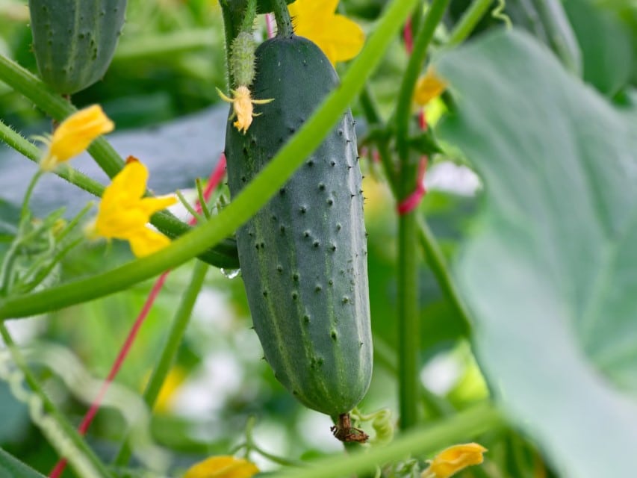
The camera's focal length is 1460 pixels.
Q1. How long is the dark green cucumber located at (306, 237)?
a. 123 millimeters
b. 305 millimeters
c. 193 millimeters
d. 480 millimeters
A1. a.

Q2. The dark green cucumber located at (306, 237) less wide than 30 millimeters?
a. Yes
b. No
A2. b.

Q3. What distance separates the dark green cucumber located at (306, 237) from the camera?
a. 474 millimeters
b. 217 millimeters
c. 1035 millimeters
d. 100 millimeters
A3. a.

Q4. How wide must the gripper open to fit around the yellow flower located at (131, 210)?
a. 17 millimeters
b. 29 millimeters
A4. b.

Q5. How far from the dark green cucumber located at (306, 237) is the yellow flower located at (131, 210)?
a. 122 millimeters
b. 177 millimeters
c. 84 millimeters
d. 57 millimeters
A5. d.

